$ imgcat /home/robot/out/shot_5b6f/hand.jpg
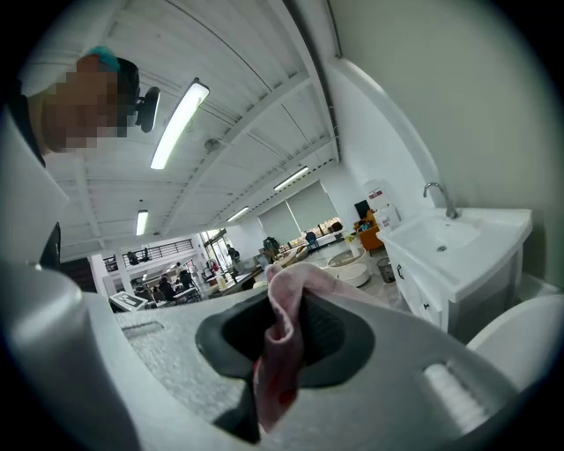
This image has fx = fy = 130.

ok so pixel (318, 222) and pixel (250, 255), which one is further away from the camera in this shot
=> Pixel (250, 255).
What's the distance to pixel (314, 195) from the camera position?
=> 542 cm.
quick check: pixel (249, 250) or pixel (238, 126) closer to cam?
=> Pixel (238, 126).
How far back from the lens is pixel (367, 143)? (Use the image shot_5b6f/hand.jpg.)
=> 149 cm.
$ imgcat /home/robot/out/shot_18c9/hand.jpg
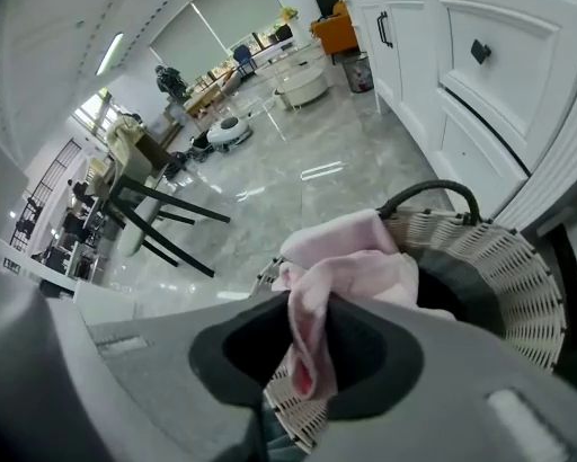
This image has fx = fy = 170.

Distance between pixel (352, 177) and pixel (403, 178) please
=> 24 cm.
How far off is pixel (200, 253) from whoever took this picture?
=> 112 cm.
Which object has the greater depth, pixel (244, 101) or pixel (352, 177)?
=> Pixel (244, 101).
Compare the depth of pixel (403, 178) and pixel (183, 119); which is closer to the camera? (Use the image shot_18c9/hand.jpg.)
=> Pixel (403, 178).
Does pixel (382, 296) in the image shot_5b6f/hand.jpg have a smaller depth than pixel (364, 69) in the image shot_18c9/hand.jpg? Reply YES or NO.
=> NO.
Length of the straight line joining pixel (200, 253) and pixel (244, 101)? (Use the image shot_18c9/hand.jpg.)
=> 246 cm.
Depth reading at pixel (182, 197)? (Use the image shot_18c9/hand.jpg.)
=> 170 cm.
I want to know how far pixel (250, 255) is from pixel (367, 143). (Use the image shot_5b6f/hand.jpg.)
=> 699 cm.
